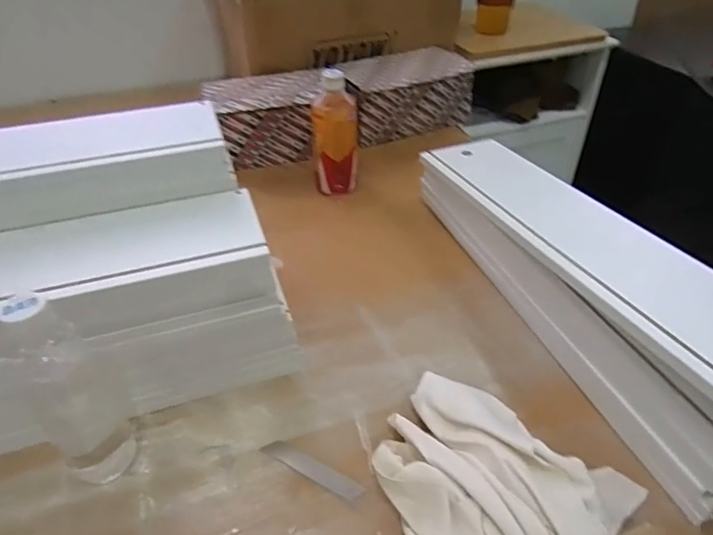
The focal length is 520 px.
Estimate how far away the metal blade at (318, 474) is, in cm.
45.7
